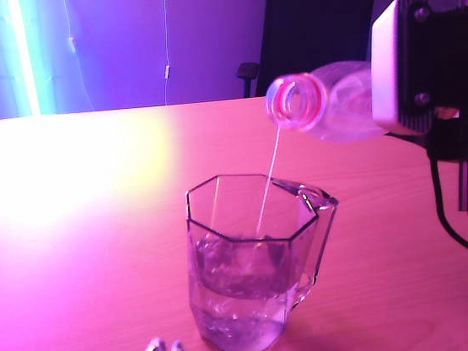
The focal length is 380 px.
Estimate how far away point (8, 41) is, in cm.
156.0
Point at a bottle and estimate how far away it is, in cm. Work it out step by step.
Location: (325, 103)
Edge pixels: (273, 119), (370, 95)
Apparent span = sqrt((370 - 273)**2 + (119 - 95)**2) = 100 px
Actual span ~ 6.0 cm
Depth = focal length * actual span / apparent span = 380 * 6.0 / 100 = 22.8 cm
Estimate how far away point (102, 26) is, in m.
1.666
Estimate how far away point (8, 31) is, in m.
1.544
